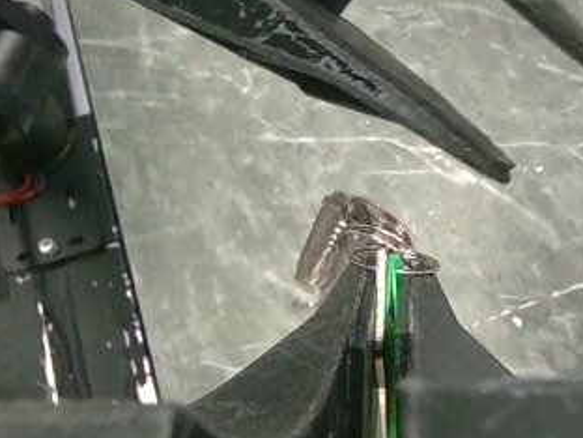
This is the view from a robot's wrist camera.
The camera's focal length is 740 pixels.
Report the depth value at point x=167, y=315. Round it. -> ~22 in
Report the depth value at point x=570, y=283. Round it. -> ~21 in
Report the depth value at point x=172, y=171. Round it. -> ~23 in
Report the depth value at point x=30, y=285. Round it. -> ~22 in
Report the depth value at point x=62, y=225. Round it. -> ~22 in
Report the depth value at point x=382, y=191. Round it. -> ~23 in
